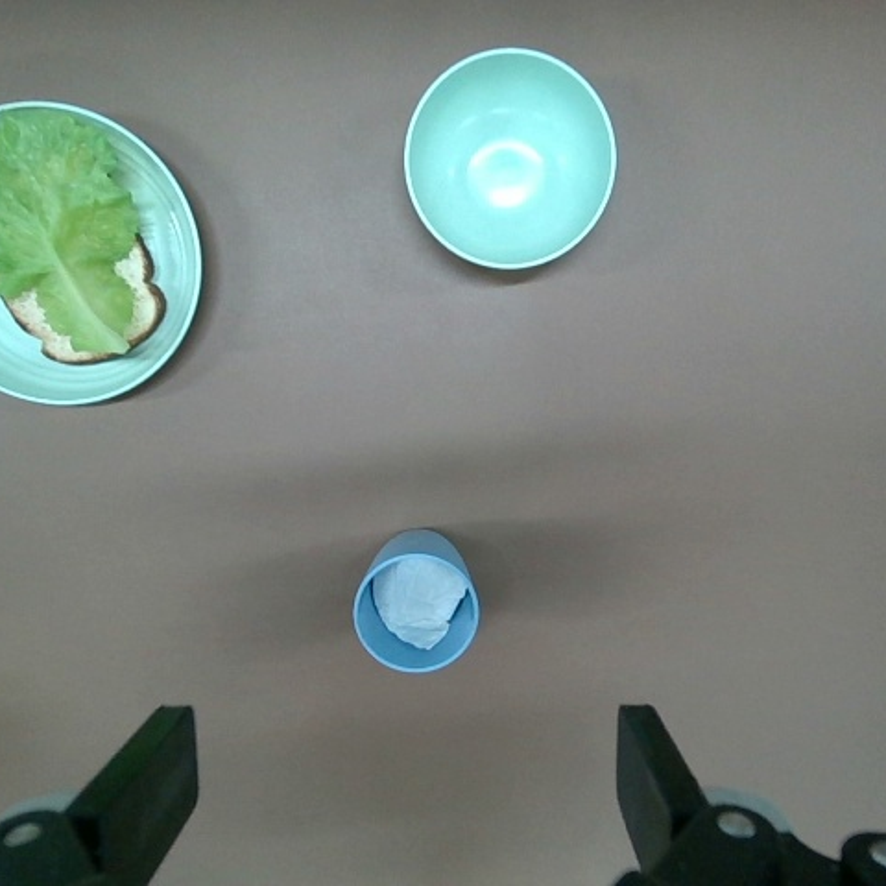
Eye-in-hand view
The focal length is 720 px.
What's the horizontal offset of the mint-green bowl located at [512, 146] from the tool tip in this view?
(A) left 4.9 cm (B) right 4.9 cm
B
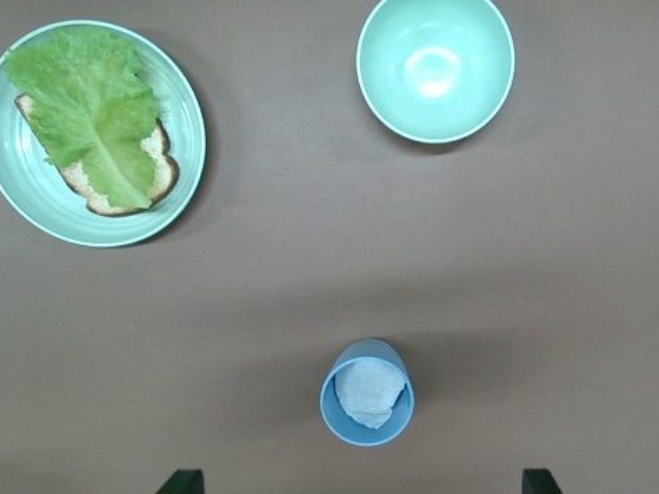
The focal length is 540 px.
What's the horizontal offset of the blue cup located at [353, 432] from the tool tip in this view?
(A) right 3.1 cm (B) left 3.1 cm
B
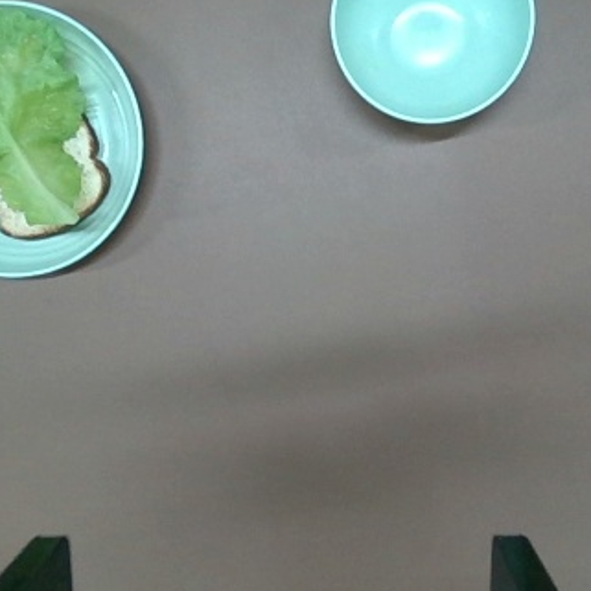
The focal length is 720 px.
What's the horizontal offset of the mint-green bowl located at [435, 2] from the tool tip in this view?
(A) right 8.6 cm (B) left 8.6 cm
A
